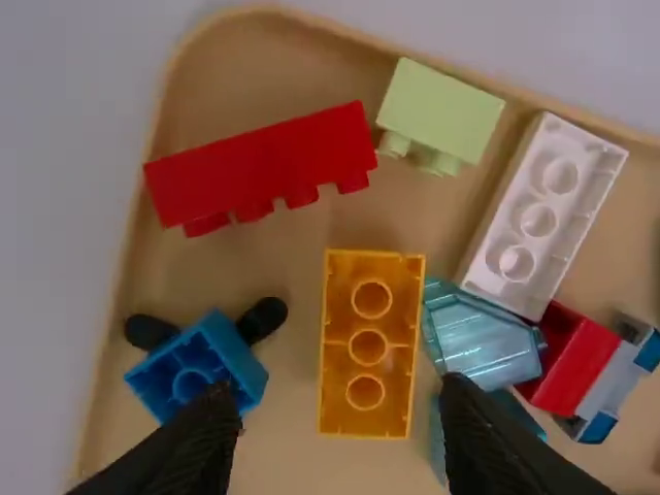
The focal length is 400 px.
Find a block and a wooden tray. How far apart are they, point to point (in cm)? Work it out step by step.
Block: at (372, 288), depth ≈ 13.4 cm
Wooden tray: at (258, 67), depth ≈ 14.1 cm
Difference in the image plane ≈ 8.6 cm
Depth difference = 14.1 - 13.4 = 0.7 cm
Total distance = √(difference in the image plane² + depth difference²) = √(8.6² + 0.7²) = 8.6 cm
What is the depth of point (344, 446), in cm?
16.7
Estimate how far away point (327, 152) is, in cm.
11.7
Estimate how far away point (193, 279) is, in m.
0.154
